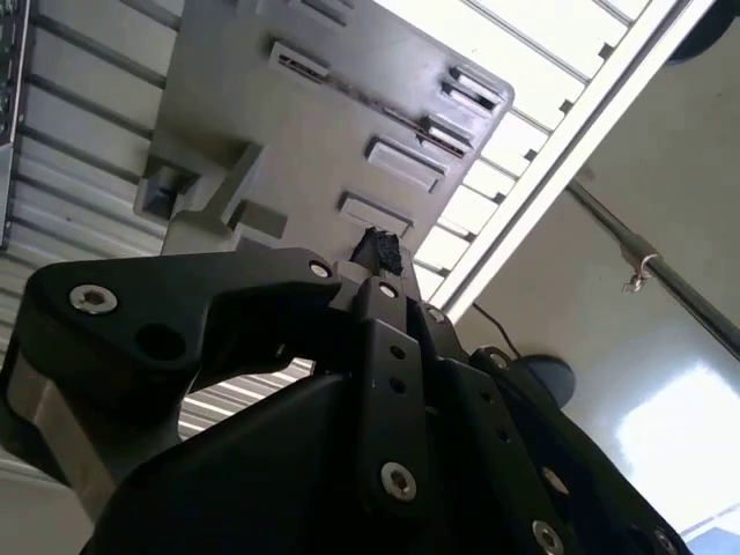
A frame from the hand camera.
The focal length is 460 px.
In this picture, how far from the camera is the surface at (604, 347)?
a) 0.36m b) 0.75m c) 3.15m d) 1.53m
d) 1.53m
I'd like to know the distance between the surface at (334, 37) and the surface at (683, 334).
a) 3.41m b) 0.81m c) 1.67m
c) 1.67m
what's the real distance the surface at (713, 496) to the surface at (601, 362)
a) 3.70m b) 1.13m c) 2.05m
b) 1.13m
